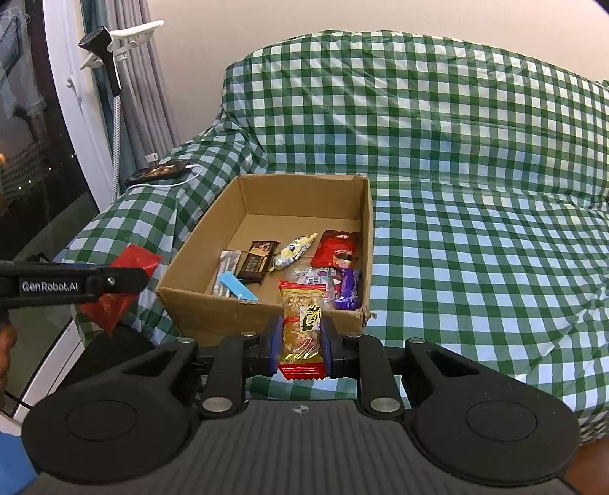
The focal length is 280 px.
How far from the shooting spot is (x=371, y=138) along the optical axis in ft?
2.411

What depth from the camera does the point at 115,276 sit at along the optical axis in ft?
0.509

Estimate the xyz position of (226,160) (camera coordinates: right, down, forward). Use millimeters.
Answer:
(-199, -248, 708)

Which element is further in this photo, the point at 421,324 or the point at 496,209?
the point at 496,209

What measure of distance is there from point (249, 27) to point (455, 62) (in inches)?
27.38

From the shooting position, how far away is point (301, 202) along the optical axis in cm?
61.5

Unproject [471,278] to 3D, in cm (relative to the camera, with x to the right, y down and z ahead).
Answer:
(32.5, 4.6, 47.7)

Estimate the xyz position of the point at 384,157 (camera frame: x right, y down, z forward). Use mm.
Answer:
(234, -273, 750)

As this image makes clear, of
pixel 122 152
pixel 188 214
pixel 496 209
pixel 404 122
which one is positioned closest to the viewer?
pixel 188 214

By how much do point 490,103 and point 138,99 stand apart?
47.13 inches

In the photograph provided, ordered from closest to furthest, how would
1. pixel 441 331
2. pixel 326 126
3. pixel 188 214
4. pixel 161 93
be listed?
pixel 441 331, pixel 188 214, pixel 326 126, pixel 161 93

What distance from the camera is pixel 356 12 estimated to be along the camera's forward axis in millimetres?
649

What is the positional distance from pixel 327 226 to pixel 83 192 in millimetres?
1194

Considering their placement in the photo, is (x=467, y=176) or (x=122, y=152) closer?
(x=467, y=176)

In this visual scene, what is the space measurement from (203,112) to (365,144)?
0.711 metres

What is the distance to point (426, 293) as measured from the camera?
46.8 cm

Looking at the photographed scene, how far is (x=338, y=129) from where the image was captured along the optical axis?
0.748m

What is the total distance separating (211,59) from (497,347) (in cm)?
122.8

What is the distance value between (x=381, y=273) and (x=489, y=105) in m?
0.589

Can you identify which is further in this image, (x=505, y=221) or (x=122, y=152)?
(x=122, y=152)

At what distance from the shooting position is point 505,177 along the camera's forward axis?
2.171ft

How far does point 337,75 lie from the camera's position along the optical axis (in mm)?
678

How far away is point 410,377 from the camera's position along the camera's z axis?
0.080 m
